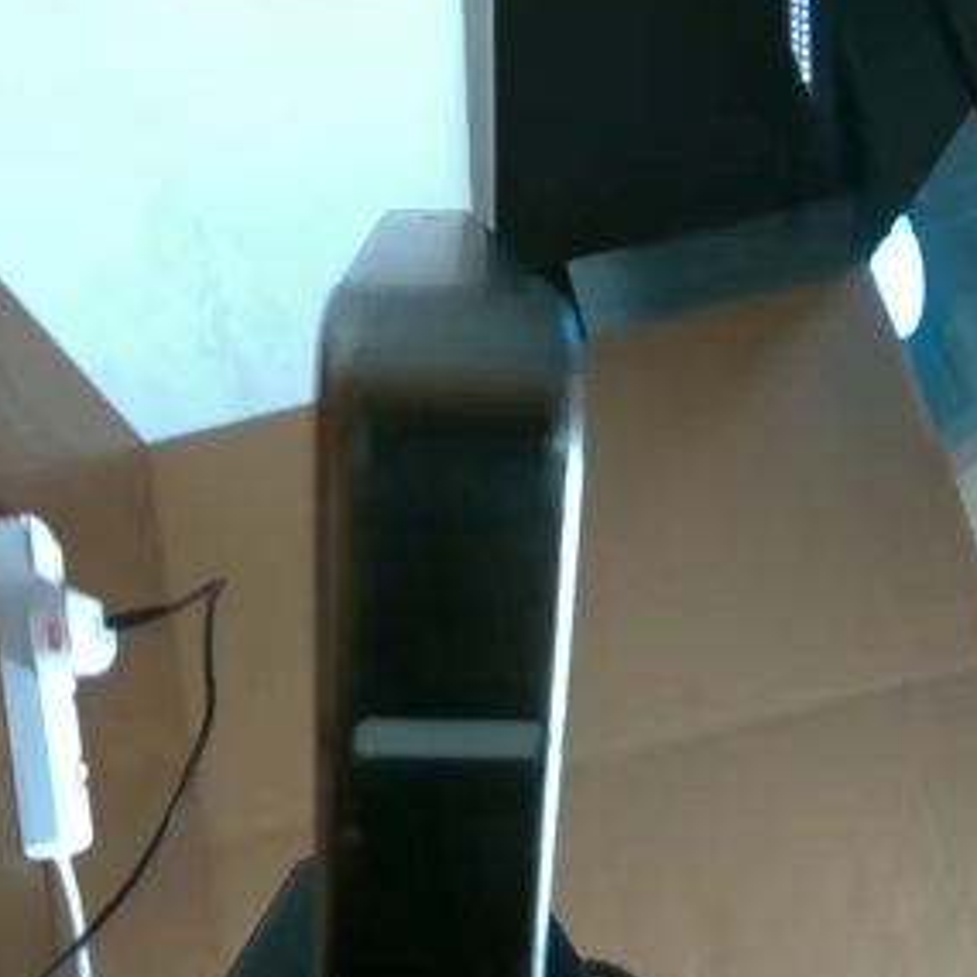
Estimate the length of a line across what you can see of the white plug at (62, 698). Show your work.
Actual span ≈ 20.4 cm
Edge pixels: (40, 520), (82, 849)
Span in pixels = √((82 - 40)² + (849 - 520)²) = 332 px
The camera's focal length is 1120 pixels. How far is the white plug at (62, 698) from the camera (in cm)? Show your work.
Distance from the camera = focal length × actual span / span in pixels = 1120 × 20.4 / 332 = 68.8 cm
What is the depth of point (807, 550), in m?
1.061
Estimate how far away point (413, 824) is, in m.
0.060
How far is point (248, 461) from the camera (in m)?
1.156
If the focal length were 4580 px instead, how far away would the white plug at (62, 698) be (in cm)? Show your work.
Distance from the camera = focal length × actual span / span in pixels = 4580 × 20.4 / 332 = 281.4 cm
